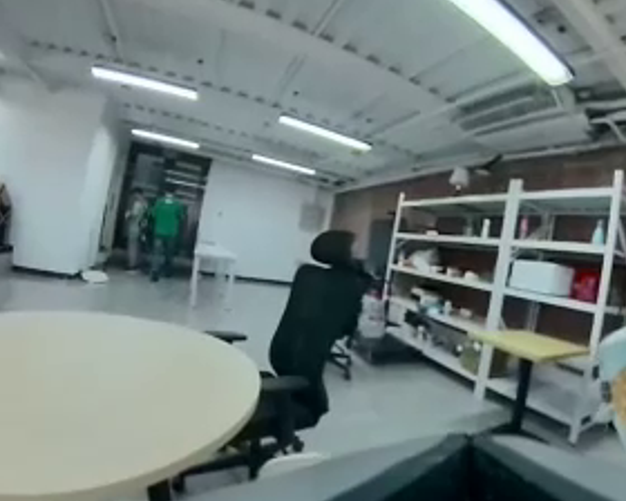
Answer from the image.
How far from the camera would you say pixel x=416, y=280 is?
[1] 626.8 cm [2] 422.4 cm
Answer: 2
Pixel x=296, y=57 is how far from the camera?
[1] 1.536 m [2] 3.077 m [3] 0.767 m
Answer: 2
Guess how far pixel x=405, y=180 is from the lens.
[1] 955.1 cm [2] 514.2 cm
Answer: 2
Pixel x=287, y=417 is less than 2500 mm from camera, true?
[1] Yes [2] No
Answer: 1
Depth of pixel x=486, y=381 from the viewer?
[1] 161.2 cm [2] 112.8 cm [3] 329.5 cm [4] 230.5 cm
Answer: 4
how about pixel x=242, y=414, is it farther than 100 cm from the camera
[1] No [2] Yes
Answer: 1
